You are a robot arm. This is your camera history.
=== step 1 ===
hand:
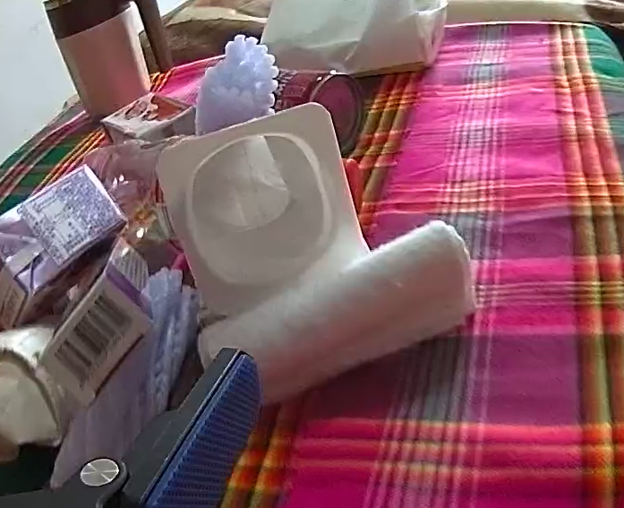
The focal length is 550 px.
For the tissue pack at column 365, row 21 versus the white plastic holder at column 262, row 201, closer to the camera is the white plastic holder.
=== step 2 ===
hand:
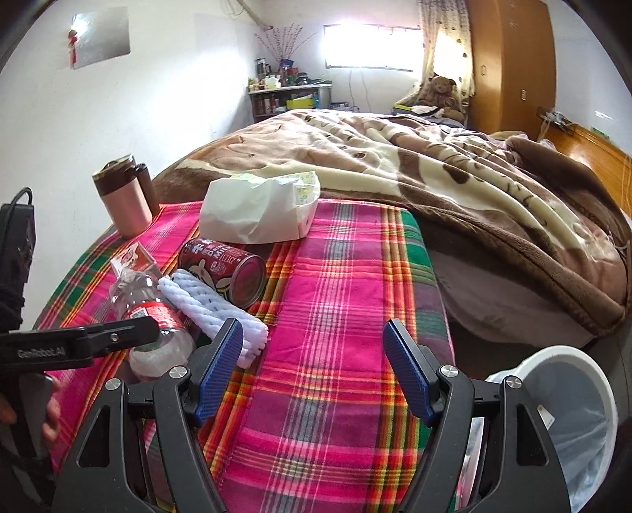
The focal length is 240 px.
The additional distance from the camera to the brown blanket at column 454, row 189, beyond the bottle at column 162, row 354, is 14 inches.
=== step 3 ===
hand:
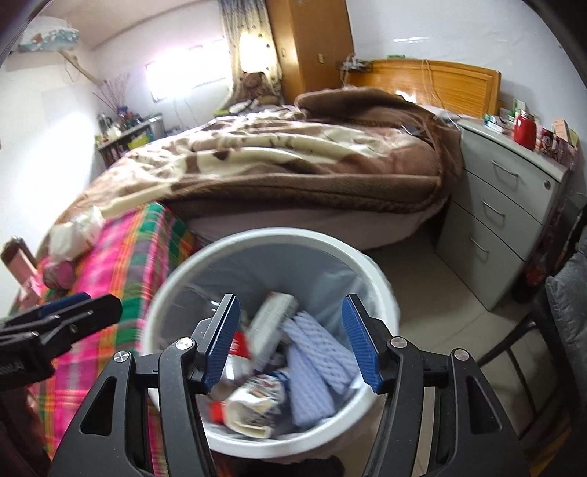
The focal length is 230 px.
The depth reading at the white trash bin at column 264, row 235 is 11 inches.
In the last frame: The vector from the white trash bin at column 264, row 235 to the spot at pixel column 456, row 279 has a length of 33 inches.
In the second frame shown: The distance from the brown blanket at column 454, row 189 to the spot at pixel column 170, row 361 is 24 inches.
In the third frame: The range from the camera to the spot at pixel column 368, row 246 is 24 inches.
